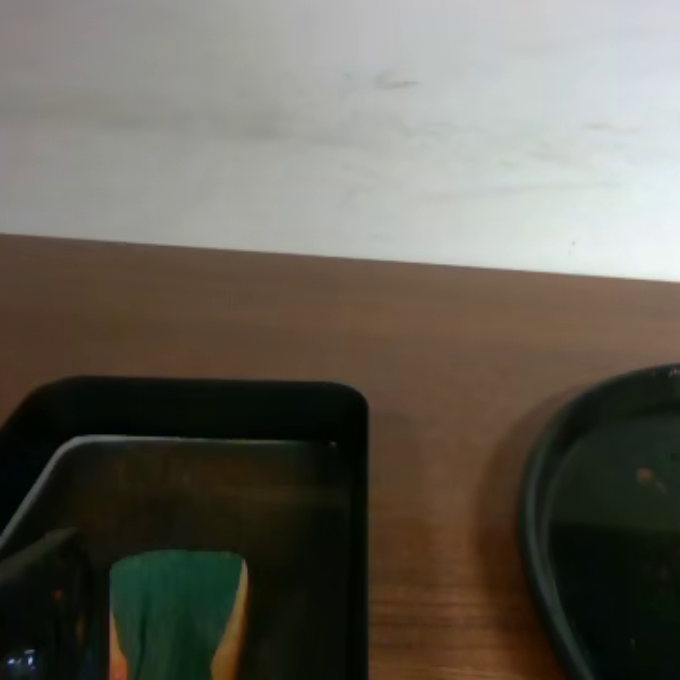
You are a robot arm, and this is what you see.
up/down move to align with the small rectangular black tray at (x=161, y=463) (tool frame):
down 14.4 cm
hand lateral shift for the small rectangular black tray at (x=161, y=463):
left 13.7 cm
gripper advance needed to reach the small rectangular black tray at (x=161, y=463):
21.1 cm
